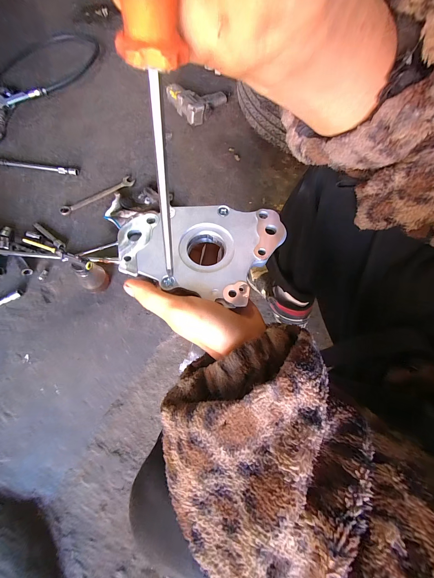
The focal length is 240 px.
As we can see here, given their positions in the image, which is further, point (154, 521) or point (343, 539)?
point (154, 521)

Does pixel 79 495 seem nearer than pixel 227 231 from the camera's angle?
No

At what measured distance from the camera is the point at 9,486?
0.544m

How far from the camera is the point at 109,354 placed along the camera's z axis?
663 millimetres

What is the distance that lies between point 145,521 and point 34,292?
0.673 m

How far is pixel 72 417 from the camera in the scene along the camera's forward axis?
0.610m

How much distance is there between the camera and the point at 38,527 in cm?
54.0

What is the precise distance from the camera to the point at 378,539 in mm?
145

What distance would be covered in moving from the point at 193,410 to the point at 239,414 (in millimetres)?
36

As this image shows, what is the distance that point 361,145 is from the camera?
16.9 cm

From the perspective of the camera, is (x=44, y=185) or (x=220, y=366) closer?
(x=220, y=366)

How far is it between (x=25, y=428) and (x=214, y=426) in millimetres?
667

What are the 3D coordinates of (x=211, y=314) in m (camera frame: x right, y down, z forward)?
(-0.004, 0.021, 0.192)

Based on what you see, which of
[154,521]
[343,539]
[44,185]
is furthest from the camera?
[44,185]

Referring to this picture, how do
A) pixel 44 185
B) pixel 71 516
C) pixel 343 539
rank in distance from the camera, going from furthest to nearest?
pixel 44 185 → pixel 71 516 → pixel 343 539

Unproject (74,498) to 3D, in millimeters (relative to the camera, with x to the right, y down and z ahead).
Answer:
(-346, 507, 581)

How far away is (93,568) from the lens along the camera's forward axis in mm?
551

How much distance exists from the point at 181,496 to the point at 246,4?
260mm

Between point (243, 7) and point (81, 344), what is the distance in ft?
2.326

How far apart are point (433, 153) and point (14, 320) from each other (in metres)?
0.854

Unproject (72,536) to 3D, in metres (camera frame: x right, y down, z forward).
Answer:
(-0.337, 0.577, 0.559)

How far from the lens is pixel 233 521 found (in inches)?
6.31

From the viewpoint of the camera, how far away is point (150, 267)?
22.1cm
